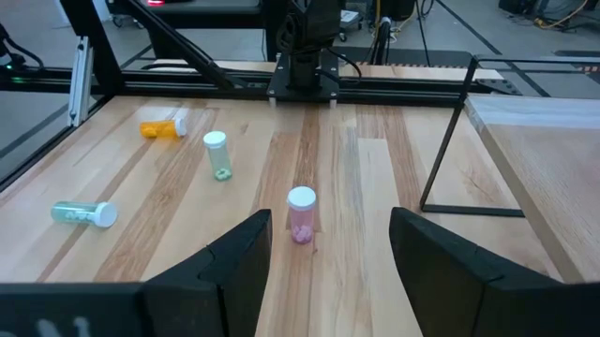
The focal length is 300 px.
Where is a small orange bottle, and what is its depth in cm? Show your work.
Pixel: (170, 127)
Edges: (140, 128), (184, 127)
Apparent size = sqrt((184 - 140)^2 + (128 - 127)^2) = 44 px
Physical size: about 6.7 cm
Depth = focal length * physical size / apparent size = 300 * 6.7 / 44 = 45.7 cm
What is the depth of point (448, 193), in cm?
37.7
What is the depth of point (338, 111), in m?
0.526
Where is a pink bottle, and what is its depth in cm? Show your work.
Pixel: (301, 196)
Edges: (290, 215), (313, 215)
Apparent size = 313 - 290 = 23 px
Physical size: about 2.3 cm
Depth = focal length * physical size / apparent size = 300 * 2.3 / 23 = 30.0 cm
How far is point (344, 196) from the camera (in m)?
0.373
